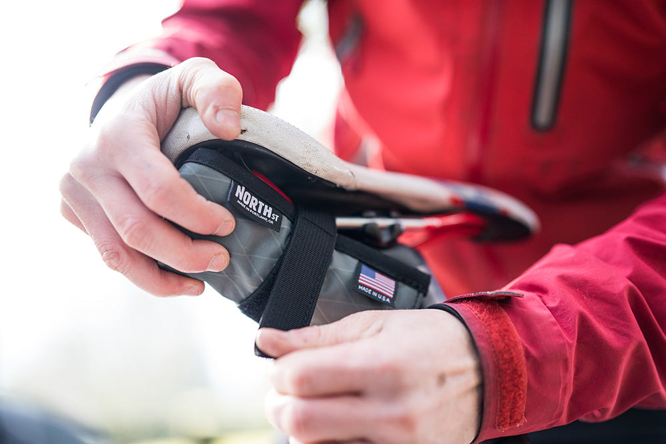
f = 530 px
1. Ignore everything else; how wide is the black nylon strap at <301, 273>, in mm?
24
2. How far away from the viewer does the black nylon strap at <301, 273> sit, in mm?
290
